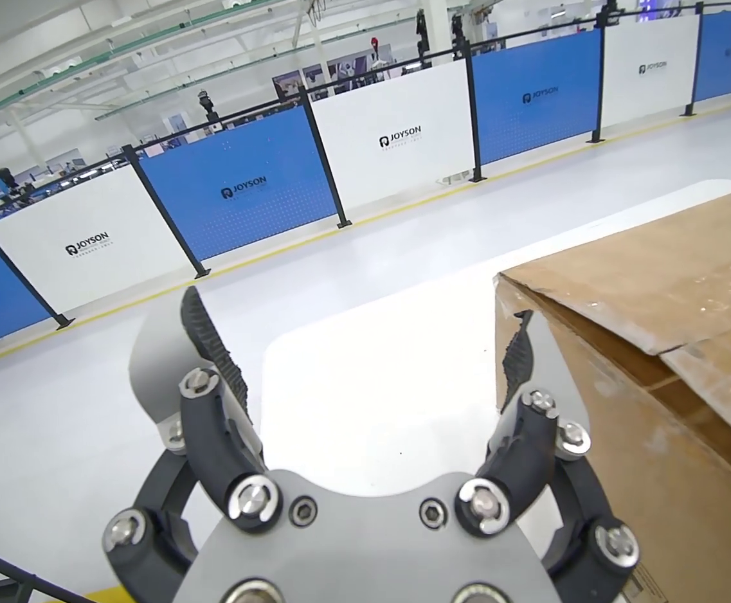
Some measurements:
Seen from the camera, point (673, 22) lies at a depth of 268.5 centimeters.
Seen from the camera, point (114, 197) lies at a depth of 239.7 centimeters.
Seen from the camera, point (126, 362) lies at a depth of 191.9 centimeters.
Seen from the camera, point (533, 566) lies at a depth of 6.1 centimeters.
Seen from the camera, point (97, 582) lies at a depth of 90.7 centimeters.
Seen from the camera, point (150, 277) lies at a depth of 275.2 centimeters.
